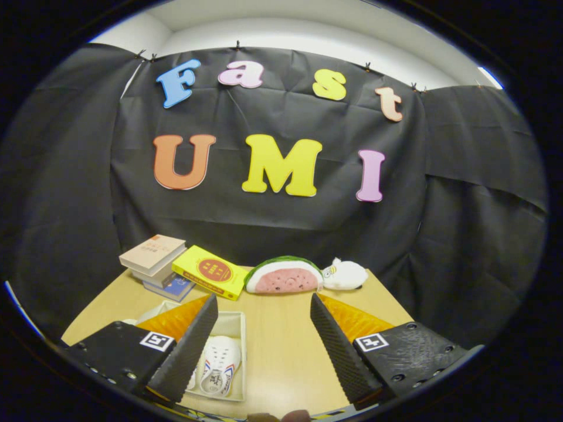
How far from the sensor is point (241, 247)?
85.3 centimetres

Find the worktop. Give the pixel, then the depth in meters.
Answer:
(277,346), 0.335 meters

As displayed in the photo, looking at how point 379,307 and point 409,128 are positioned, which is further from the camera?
point 409,128

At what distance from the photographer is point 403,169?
2.555 ft

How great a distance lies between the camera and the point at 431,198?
686 mm

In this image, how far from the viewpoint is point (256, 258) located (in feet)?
2.849

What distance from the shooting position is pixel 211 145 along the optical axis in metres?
0.767

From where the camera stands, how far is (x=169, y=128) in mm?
728

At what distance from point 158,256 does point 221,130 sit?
2.178 feet

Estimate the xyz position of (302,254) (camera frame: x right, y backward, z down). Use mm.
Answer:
(102, -889, 238)

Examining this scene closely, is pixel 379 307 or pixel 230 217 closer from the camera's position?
pixel 379 307

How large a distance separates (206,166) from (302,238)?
0.583 meters

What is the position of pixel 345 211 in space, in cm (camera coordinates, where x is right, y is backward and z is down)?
(29.9, -85.6, 0.1)

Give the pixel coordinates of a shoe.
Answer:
(219, 363)

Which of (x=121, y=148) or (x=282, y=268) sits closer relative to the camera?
(x=282, y=268)

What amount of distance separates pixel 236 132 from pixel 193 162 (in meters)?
0.246

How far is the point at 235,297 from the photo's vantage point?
534 millimetres

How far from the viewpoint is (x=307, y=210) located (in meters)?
0.852

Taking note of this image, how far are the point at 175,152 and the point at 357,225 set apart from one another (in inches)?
38.21

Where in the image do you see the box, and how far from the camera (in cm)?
[233,319], 36.2 cm
